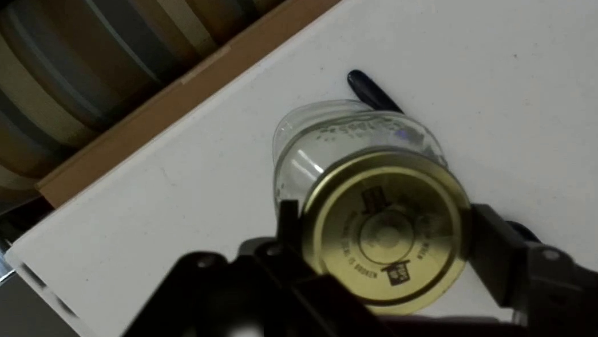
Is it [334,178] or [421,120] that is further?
[421,120]

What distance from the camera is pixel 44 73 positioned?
1.134 ft

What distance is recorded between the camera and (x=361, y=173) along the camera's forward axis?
14.6 centimetres

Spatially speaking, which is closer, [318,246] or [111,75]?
[318,246]

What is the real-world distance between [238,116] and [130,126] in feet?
0.319

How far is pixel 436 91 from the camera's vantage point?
1.054 feet

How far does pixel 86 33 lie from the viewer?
342mm

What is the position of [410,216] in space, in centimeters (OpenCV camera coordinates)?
(4.0, 1.7, 15.0)

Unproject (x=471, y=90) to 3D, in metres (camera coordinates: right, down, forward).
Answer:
(0.134, -0.061, 0.323)

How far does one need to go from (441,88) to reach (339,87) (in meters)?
0.079

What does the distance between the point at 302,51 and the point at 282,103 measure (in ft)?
0.134

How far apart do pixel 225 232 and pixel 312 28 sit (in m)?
0.170

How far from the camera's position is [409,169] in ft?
0.479

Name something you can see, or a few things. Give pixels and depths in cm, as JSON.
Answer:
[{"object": "lid", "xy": [345, 204], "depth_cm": 14.9}]

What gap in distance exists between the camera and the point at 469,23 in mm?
313

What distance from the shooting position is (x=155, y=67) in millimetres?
363

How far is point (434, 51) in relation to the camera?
315mm

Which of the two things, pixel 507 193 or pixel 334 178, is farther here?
pixel 507 193
